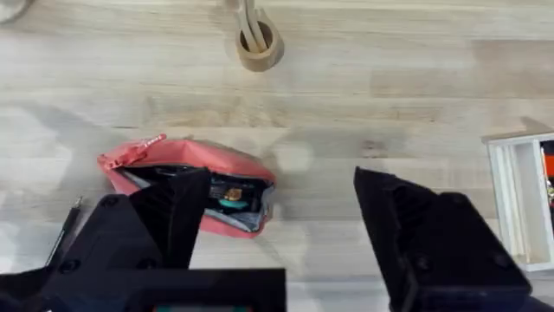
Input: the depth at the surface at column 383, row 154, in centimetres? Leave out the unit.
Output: 47.2
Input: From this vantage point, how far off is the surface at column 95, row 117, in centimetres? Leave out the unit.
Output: 46.2
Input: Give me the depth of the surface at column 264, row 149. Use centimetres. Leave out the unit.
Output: 46.7
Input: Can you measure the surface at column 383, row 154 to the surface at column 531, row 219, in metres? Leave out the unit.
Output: 0.223
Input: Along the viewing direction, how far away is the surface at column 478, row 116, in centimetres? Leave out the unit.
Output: 47.8
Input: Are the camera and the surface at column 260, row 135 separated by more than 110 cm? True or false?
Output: False
